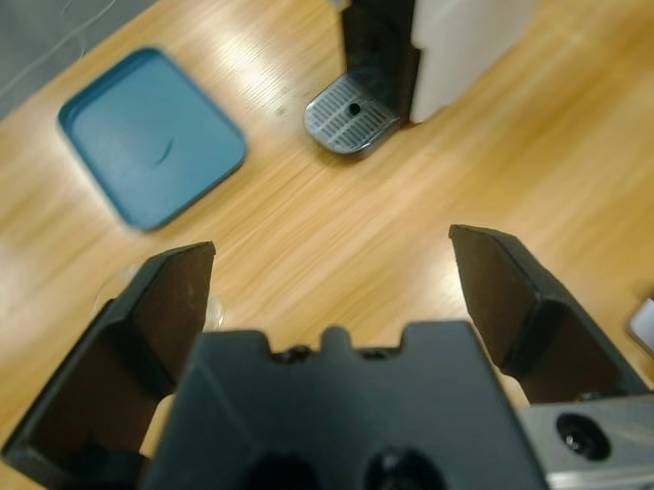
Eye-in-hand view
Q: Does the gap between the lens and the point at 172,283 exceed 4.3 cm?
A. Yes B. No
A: A
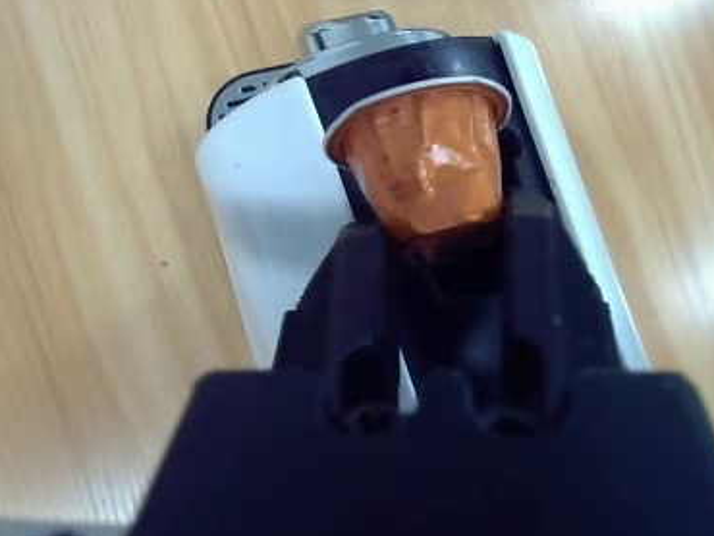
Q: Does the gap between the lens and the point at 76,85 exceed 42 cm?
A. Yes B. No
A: B
